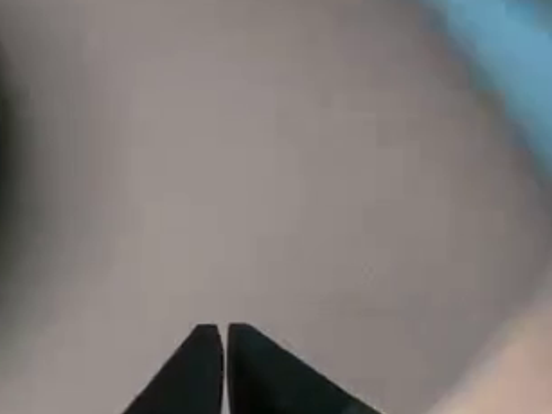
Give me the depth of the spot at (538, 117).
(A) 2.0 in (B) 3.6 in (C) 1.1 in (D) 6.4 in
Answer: D
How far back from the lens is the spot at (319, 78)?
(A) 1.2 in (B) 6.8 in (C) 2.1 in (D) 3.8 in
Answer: B
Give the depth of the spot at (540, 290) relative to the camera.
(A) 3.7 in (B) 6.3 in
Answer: B
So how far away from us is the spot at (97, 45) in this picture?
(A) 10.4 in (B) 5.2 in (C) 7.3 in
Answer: C
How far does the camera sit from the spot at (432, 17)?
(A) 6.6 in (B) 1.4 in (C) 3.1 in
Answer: A
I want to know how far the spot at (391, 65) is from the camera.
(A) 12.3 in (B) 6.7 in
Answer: B
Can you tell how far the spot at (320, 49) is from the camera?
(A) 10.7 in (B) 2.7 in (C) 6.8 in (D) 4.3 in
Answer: C
